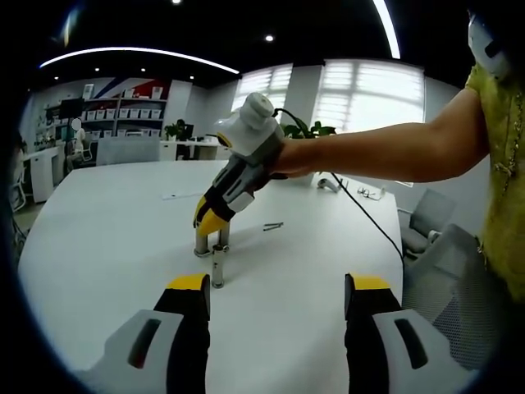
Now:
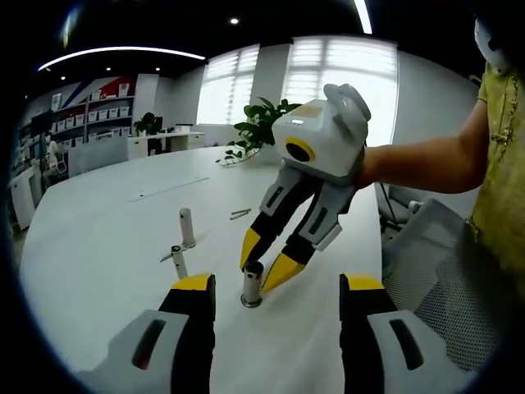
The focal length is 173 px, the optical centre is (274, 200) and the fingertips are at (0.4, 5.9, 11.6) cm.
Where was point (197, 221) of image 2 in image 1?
[233, 227]
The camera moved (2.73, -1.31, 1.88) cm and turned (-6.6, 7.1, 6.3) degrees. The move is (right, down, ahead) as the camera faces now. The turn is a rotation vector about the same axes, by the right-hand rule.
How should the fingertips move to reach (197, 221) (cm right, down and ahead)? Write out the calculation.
Match in image 1: (233, 227)
Lens distortion: too large to triangulate
Estimated depth ≈ 32.9 cm
Right of the camera ≈ -15.8 cm
Down from the camera ≈ 4.3 cm
Offset = (right, down, depth) - fingertips = (-15.8, 4.3, 32.9) - (0.4, 5.9, 11.6) = (-16.2, -1.6, 21.3) cm
Would the fingertips close on that exact spot? no
